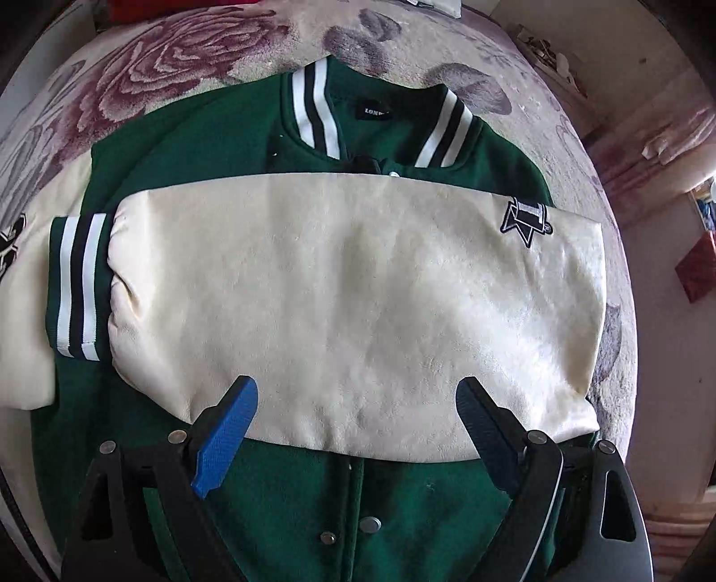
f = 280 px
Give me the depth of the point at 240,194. Approximately 16.8 centimetres.
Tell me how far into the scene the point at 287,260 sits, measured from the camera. 16.6 centimetres or so.
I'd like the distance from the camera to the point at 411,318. Around 16.2 centimetres.
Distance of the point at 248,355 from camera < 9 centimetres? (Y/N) N
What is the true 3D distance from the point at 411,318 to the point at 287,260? That's roughly 8.4 centimetres.
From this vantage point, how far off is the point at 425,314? The point at 425,314 sits about 16.1 centimetres away.
